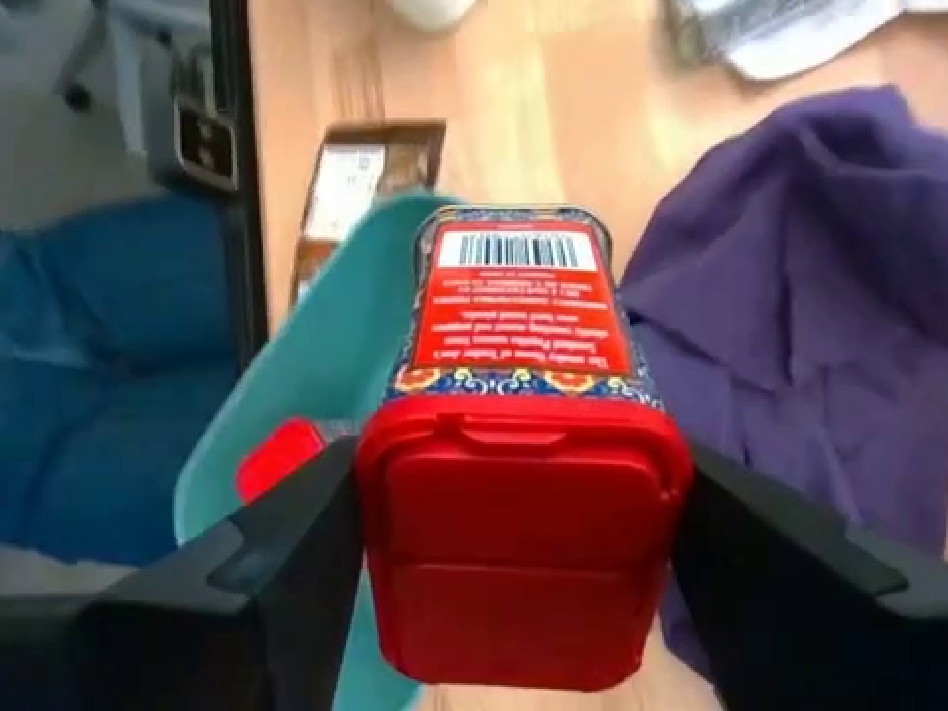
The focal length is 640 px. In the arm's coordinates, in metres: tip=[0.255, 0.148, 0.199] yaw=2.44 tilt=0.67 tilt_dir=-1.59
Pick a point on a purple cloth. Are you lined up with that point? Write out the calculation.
Purple cloth: at (814, 303)
Spot straight below the gripper: (515, 463)
Error right in the picture ≈ 0.056 m
Error up in the picture ≈ 0.054 m
Picture right, in the arm's axes = (cos(yaw), sin(yaw)) = (cos(2.44), sin(2.44)) = (-0.764, 0.645)
Picture up, in the arm's axes = (-sin(yaw), cos(yaw)) = (-0.645, -0.764)
Move = error right · picture right + error up · picture up = 0.056 · (-0.764, 0.645) + 0.054 · (-0.645, -0.764) = (-0.078, -0.005) m
New position = tip + move = (0.255, 0.148) + (-0.078, -0.005) = (0.177, 0.143) m
Length of the move = √((-0.078)² + (-0.005)²) = 0.078 m
Lined up (within 0.02 m)? 0.078 ≥ 0.02, so no
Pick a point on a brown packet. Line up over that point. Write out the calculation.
Brown packet: at (380, 158)
Spot straight below the gripper: (515, 463)
Error right in the picture ≈ -0.152 m
Error up in the picture ≈ 0.164 m
Picture right, in the arm's axes = (cos(yaw), sin(yaw)) = (cos(2.44), sin(2.44)) = (-0.764, 0.645)
Picture up, in the arm's axes = (-sin(yaw), cos(yaw)) = (-0.645, -0.764)
Move = error right · picture right + error up · picture up = -0.152 · (-0.764, 0.645) + 0.164 · (-0.645, -0.764) = (0.010, -0.223) m
New position = tip + move = (0.255, 0.148) + (0.010, -0.223) = (0.265, -0.075) m
Length of the move = √(0.010² + (-0.223)²) = 0.223 m
Lined up before moving (within 0.02 m)? 0.223 ≥ 0.02, so no
